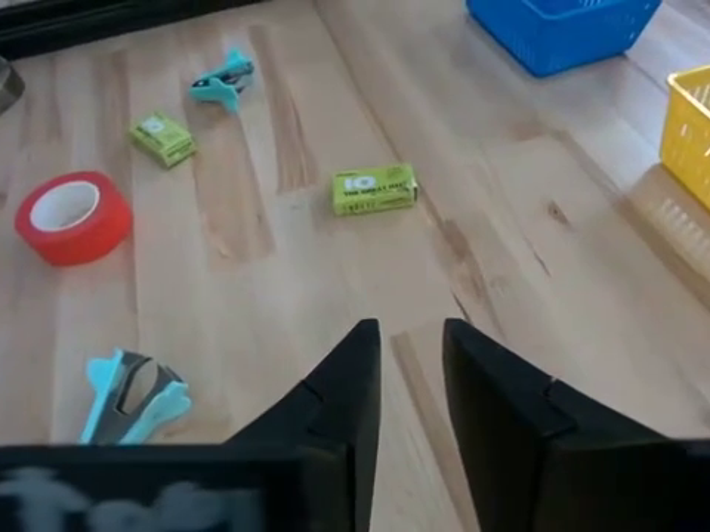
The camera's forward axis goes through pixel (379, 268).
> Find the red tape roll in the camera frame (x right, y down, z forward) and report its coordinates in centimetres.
(-19.6, -3.3, 31.1)
